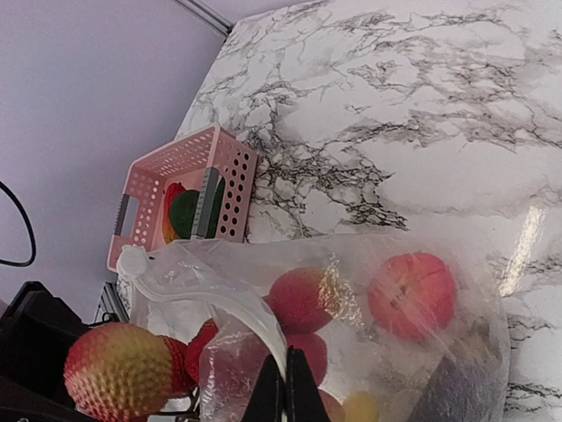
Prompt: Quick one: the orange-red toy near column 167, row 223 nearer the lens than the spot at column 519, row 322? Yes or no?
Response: no

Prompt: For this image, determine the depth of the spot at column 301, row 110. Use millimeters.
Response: 400 mm

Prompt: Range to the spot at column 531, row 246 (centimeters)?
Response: 19 cm

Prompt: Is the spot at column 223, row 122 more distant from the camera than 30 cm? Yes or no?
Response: yes

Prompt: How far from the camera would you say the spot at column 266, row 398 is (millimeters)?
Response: 67 mm

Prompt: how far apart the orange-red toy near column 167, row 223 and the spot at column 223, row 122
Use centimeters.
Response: 20 cm

